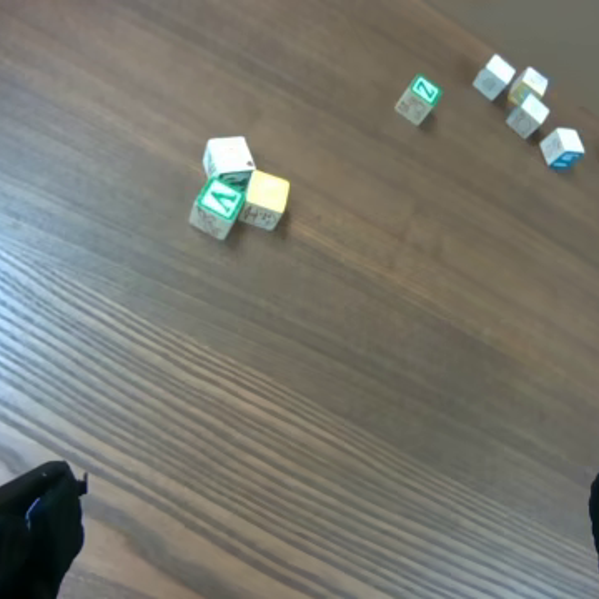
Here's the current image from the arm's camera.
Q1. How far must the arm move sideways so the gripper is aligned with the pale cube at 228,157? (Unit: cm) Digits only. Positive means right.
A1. -8.9

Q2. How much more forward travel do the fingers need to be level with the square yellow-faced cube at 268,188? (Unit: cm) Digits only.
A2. 33.9

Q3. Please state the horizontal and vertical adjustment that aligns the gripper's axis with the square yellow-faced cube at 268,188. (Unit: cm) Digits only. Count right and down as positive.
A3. [-5.9, 3.3]

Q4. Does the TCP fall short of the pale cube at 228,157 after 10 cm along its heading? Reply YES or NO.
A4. YES

